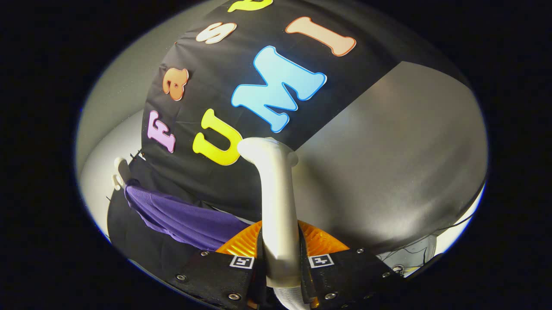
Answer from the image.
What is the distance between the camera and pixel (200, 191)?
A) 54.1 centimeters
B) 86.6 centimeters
B
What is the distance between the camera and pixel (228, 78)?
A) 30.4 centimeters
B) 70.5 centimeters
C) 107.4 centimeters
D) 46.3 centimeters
D
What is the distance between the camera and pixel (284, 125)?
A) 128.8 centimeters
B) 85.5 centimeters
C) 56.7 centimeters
C
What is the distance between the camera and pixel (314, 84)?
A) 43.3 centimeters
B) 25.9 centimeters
A
